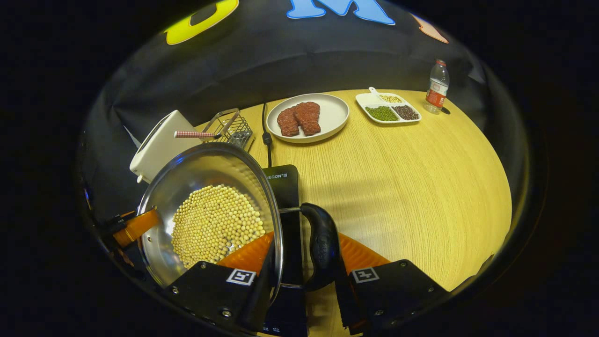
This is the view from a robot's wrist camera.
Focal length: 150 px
- Which is the more faraway one, the surface at (211,198) or the surface at (351,136)? Reply in plain English.
- The surface at (351,136), I'd say.
- What's the depth to the surface at (195,80), in mm? Roughly is fine. Reply in plain English.
- Estimated at 315 millimeters.
- is the surface at (325,239) behind the surface at (217,267) depth-wise
True or false?
- true
- Estimate depth: the surface at (410,144). Give it in mm. Roughly is fine. Reply in plain English.
- I'd estimate 266 millimeters.
- please estimate depth for the surface at (399,179)
Give it in mm. Roughly is fine. Reply in plain English.
- About 233 millimeters from the camera.
